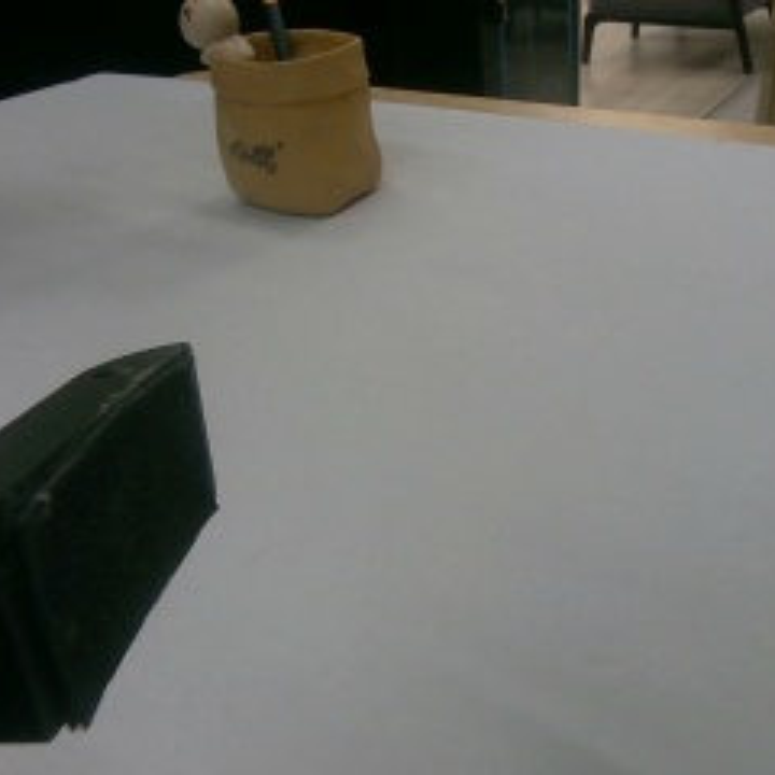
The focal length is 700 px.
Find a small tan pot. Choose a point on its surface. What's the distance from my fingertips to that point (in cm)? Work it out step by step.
Where the fingertips would meet: pixel (551, 427), depth ~ 11.2 cm
Small tan pot: pixel (295, 121), depth ~ 33.8 cm
Forward = object depth - fingertip depth = 33.8 - 11.2 = 22.6 cm
Right of the fingertips ~ -10.6 cm
Down from the fingertips ~ -13.5 cm
Distance = sqrt(forward**2 + right**2 + down**2) = sqrt(22.6**2 + (-10.6)**2 + (-13.5)**2) = 28.4 cm
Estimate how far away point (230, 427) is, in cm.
23.5
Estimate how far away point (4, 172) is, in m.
0.46
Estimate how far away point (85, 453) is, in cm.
6.7
